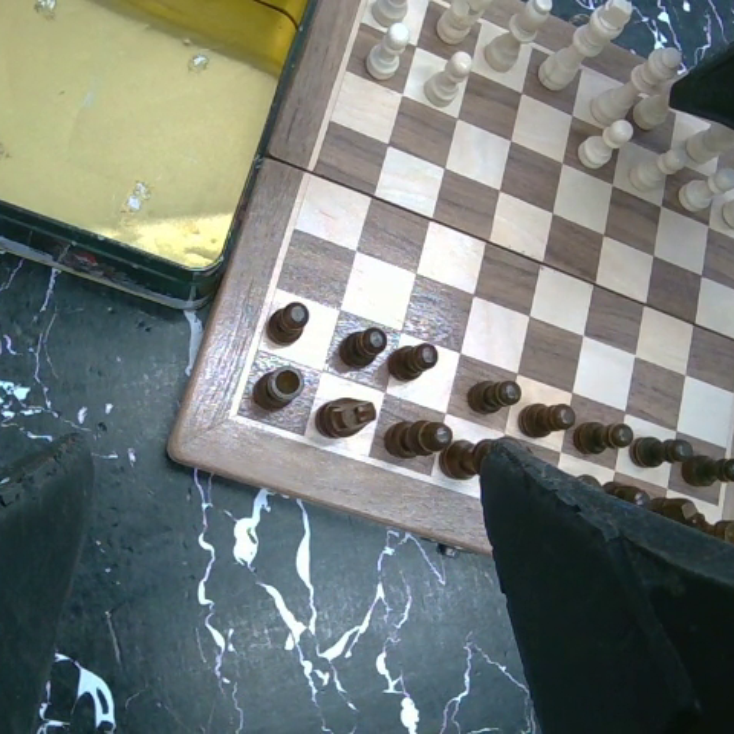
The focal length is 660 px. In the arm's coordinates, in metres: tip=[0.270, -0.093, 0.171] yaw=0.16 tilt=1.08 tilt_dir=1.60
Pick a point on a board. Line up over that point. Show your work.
Board: at (435, 225)
Going straight down, the gripper lands at: (213, 473)
Error right in the image ≈ 0.102 m
Error up in the image ≈ 0.119 m
Image right, in the arm's axes = (cos(yaw), sin(yaw)) = (cos(0.16), sin(0.16)) = (0.987, 0.159)
Image up, in the arm's axes = (-sin(yaw), cos(yaw)) = (-0.159, 0.987)
Move = error right · image right + error up · image up = 0.102 · (0.987, 0.159) + 0.119 · (-0.159, 0.987) = (0.082, 0.134) m
Target = tip + move = (0.270, -0.093) + (0.082, 0.134) = (0.352, 0.041) m
Distance to move = √(0.082² + 0.134²) = 0.157 m
Lined up before moving (within 0.02 m)? 0.157 ≥ 0.02, so no
